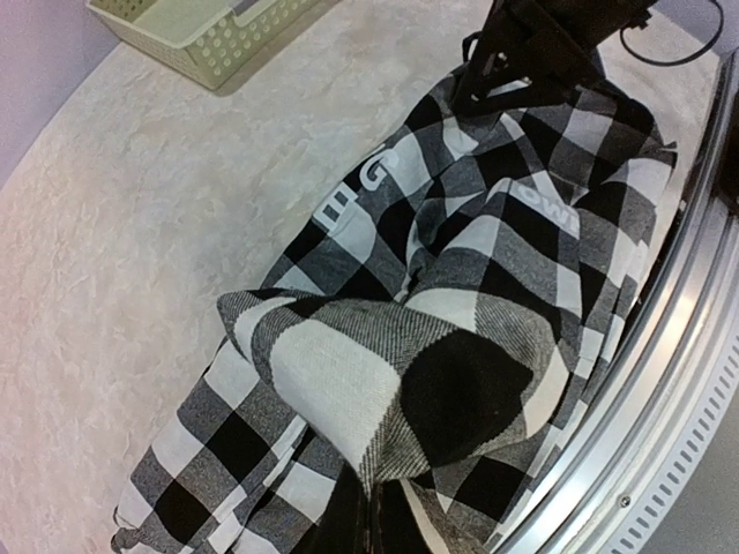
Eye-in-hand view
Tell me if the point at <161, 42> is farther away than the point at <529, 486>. yes
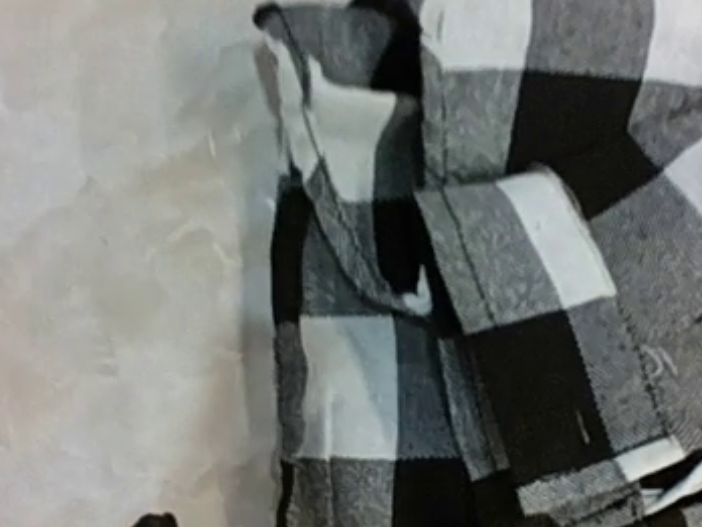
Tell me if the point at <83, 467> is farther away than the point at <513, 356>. yes
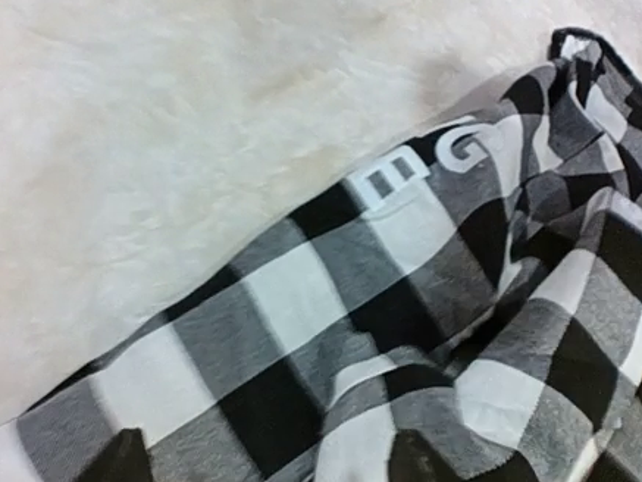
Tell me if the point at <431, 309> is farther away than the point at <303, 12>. no
